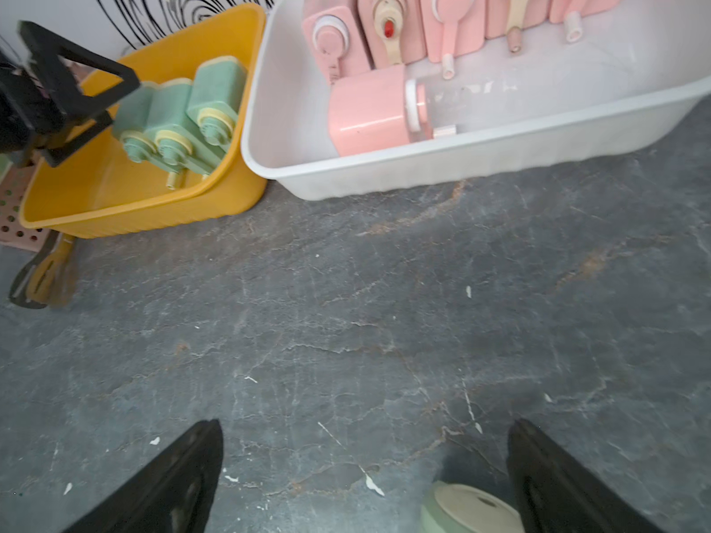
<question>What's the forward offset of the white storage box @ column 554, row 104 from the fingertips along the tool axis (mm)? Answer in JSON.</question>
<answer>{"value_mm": 226}</answer>
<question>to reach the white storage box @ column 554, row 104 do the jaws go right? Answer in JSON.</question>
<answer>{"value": true}</answer>
